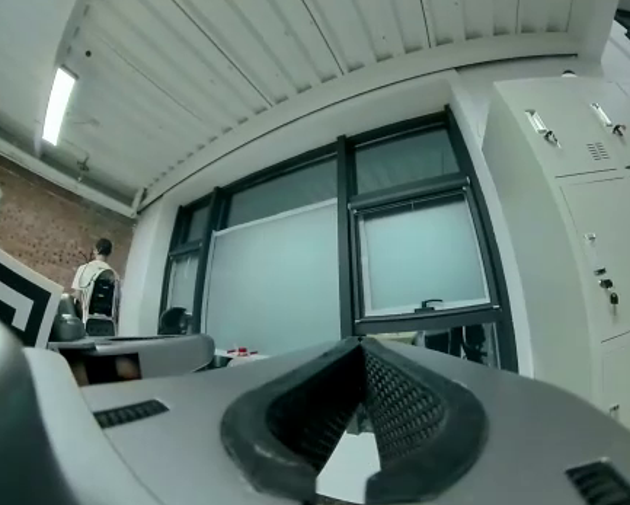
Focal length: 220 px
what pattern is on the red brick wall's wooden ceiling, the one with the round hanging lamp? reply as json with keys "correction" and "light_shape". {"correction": "the ceiling is white and ribbed, not wooden, and the lamp isn't round", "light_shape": "long straight tube"}
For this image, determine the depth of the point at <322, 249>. 1.63 m
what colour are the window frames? the window frames are dark grey, nearly black.
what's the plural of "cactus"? it's "cacti", though "cactuses" is fine too.
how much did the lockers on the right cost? can't tell from the photo
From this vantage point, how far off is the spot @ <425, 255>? 1.23 m
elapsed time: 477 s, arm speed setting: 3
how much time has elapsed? 477 s
